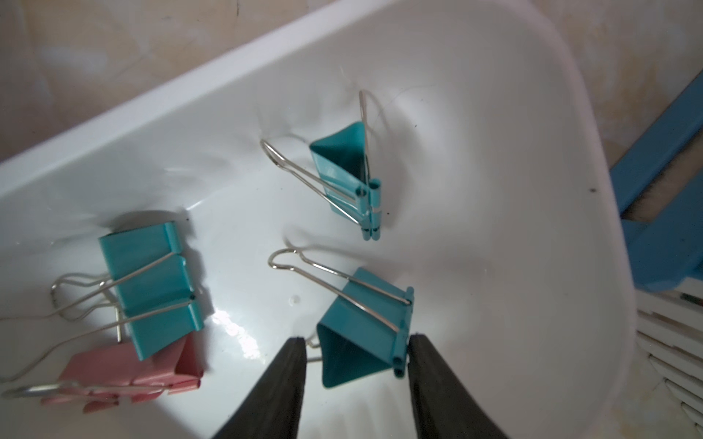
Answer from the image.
Question: To nest the pink clip at pixel (108, 371) onto the teal binder clip at pixel (364, 323), which horizontal direction must the pink clip at pixel (108, 371) move as the camera sees it: right or left?
Answer: Right.

Question: Where should a robot be, left or right of the pink clip at pixel (108, 371), to pull it away from the side edge of the picture it's nearest?
Answer: Right.

